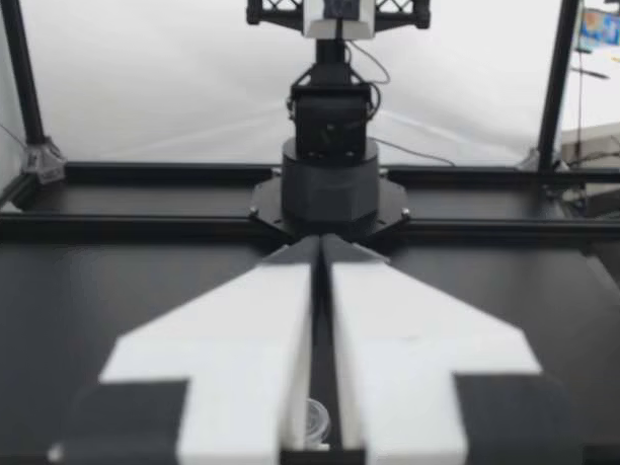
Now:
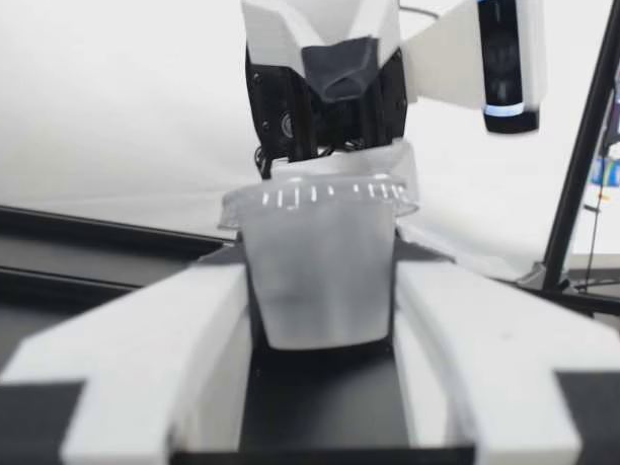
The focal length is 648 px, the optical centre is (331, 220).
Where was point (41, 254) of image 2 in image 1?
[137, 200]
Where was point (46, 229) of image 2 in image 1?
[134, 177]
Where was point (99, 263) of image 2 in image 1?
[181, 201]
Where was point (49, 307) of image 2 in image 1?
[156, 242]
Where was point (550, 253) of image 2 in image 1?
[541, 140]
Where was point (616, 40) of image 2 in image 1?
out of view
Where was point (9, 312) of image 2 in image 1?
[130, 250]
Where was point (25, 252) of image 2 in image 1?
[125, 200]
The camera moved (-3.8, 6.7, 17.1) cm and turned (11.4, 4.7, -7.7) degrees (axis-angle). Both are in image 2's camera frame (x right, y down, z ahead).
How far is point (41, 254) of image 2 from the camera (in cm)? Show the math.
In image 1: (137, 200)
Lens distortion: small
Without the rotation = (137, 200) rotated by (-11.4, -4.7, 7.7) degrees = (71, 300)
Disparity in y = 300 - 254 = 46 px
Pixels from centre = 300 - 220 = 80 px
Depth = (focal length × move down - pixels from centre × move ahead) / disparity = (648 × 6.7 - 80 × 17.1) / 46 = (4341.6 - 1368) / 46 = 2973.6 / 46 = 64.6 cm
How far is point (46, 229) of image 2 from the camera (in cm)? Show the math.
In image 1: (134, 177)
Lens distortion: small
Without the rotation = (134, 177) rotated by (-11.4, -4.7, 7.7) degrees = (73, 276)
Disparity in y = 276 - 229 = 47 px
Pixels from centre = 276 - 220 = 56 px
Depth = (focal length × move down - pixels from centre × move ahead) / disparity = (648 × 6.7 - 56 × 17.1) / 47 = (4341.6 - 957.6) / 47 = 3384 / 47 = 72.0 cm
